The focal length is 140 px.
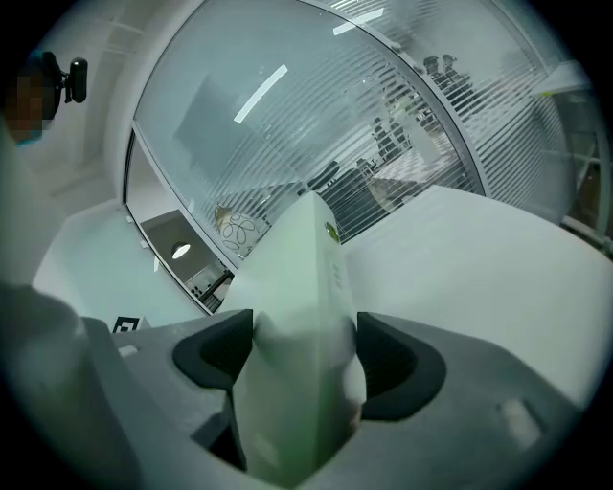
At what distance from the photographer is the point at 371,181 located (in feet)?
1.319

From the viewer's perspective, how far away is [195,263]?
3.510 meters

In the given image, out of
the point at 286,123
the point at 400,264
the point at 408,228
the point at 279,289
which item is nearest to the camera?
the point at 279,289

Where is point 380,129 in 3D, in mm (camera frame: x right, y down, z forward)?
(216, -328, 327)

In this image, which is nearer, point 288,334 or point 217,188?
point 288,334

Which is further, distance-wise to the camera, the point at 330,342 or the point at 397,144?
the point at 397,144

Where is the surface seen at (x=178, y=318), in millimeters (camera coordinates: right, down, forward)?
(-1063, 630, 895)

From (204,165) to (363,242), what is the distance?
68.1 centimetres

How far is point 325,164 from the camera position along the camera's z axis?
412 mm

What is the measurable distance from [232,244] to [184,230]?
9.584 feet

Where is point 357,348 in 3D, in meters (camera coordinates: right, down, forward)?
(0.031, 0.064, 0.074)

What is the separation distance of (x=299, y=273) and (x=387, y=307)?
0.184 m

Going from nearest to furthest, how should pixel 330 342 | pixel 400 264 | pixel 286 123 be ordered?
1. pixel 330 342
2. pixel 400 264
3. pixel 286 123

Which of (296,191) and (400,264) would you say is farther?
(296,191)

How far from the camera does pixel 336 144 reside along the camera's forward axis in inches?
14.92

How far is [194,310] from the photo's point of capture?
1048 millimetres

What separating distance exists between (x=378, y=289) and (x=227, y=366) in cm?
25.3

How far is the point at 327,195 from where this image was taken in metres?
0.454

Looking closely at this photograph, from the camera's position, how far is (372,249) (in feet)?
1.143

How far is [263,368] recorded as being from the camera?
6.6 centimetres

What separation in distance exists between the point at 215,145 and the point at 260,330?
0.651 metres

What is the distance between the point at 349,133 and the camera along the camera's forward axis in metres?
0.355

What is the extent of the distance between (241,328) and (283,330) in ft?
0.078
